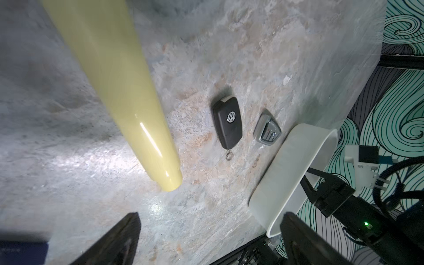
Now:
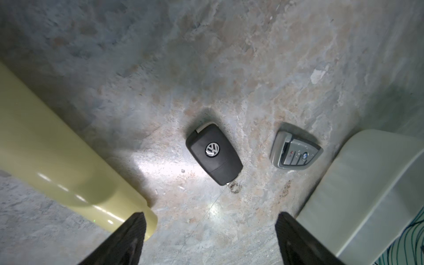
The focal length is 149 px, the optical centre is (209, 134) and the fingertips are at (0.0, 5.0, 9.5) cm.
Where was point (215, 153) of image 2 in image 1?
[232, 120]
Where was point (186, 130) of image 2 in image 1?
[212, 100]
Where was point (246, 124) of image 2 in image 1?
[246, 104]
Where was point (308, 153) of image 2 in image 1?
[275, 133]
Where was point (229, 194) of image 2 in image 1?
[224, 161]
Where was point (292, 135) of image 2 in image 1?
[270, 117]
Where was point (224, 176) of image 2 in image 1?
[231, 141]
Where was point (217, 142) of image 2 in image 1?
[235, 112]
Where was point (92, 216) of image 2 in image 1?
[146, 167]
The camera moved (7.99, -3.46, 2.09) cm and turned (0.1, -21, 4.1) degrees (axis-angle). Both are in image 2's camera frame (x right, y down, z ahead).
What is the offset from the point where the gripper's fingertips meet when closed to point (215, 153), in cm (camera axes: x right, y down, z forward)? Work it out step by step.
Match in image 1: (232, 120)
Lens distortion: small
With the camera's turn undone = (232, 120) rotated by (-0.1, 21, -4.1) degrees = (293, 114)
Disparity in x = 293 - 215 = 78 px
Pixels from centre = 293 - 209 = 84 px
Depth = (focal length * move right - pixels from centre * move ahead) / disparity = (149 * 7.99 - 84 * 2.09) / 78 = (1190.51 - 175.56) / 78 = 1014.95 / 78 = 13.0 cm
Right of the camera ~ 0.6 cm
Down from the camera ~ 1.5 cm
Offset = (right, down, depth) - fingertips = (0.6, 1.5, 13.0) - (0.0, 5.0, 9.5) = (0.6, -3.5, 3.5) cm
Between the fingers? no
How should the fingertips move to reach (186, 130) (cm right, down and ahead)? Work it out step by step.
Match in image 1: (212, 100)
Lens distortion: small
With the camera's turn undone = (212, 100) rotated by (-0.1, 21, -4.1) degrees = (267, 95)
Disparity in x = 267 - 186 = 81 px
Pixels from centre = 267 - 209 = 58 px
Depth = (focal length * move right - pixels from centre * move ahead) / disparity = (149 * 7.99 - 58 * 2.09) / 81 = (1190.51 - 121.22) / 81 = 1069.29 / 81 = 13.2 cm
Right of the camera = (x - centre x) * depth / focal length = (186 - 209) * 13.2 / 149 = -2.0 cm
Down from the camera = (y - centre y) * depth / focal length = (130 - 134) * 13.2 / 149 = -0.4 cm
Offset = (right, down, depth) - fingertips = (-2.0, -0.4, 13.2) - (0.0, 5.0, 9.5) = (-2.0, -5.4, 3.7) cm
Between the fingers? no
